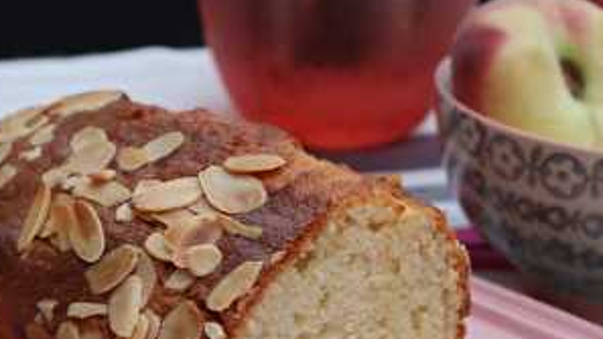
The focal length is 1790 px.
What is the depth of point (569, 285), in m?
0.623
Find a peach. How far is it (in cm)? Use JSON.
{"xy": [553, 70], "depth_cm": 60.9}
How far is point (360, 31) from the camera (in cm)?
69.5
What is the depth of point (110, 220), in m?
0.545
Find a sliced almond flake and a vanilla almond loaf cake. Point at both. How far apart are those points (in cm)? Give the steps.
Sliced almond flake: pixel (86, 102), depth ≈ 60.9 cm
Vanilla almond loaf cake: pixel (185, 307), depth ≈ 51.5 cm
Gap in the image plane ≈ 7.8 cm
Depth gap = 60.9 - 51.5 = 9.4 cm
Straight-line distance = sqrt(gap in the image plane^2 + depth gap^2) = sqrt(7.8^2 + 9.4^2) = 12.2 cm
